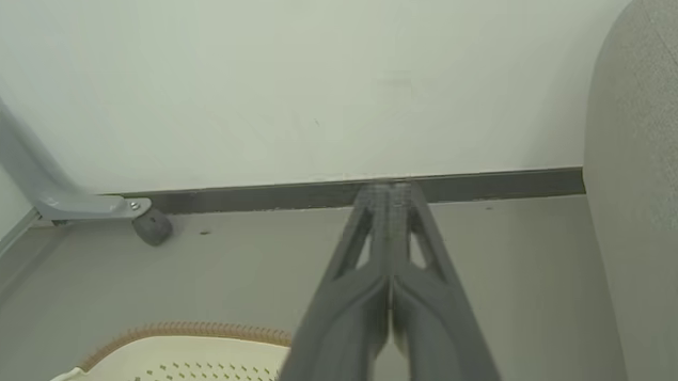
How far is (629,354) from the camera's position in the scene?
370 mm

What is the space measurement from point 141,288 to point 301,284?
0.832 feet

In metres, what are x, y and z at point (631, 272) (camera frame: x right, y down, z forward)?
(0.220, 0.062, 0.367)

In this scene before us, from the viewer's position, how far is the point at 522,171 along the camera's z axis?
2.320ft

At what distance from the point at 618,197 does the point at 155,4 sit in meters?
0.595

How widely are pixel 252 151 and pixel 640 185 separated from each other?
0.578 meters

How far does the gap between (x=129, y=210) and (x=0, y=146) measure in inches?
8.45

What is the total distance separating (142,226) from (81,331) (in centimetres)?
17.4

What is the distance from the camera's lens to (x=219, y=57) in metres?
0.717

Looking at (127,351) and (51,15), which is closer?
(127,351)

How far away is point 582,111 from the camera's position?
0.626 metres

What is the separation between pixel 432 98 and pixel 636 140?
336 mm

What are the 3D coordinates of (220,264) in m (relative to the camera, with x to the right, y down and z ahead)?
(-0.175, 0.110, 0.808)

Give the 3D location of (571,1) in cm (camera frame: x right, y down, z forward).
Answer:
(25.7, -21.1, 54.7)

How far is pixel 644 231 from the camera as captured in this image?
33.6 cm

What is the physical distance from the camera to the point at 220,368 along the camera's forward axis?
531 mm

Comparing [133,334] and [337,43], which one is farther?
[337,43]

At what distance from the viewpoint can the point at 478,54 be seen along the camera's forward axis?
61.6 centimetres

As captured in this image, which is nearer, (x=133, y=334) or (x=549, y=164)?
(x=133, y=334)

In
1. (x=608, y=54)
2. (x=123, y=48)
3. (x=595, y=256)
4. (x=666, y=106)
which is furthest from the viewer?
(x=123, y=48)

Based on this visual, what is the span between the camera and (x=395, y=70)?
2.166ft

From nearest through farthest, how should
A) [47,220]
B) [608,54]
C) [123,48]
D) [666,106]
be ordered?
[666,106] → [608,54] → [123,48] → [47,220]

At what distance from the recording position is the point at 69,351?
0.746m
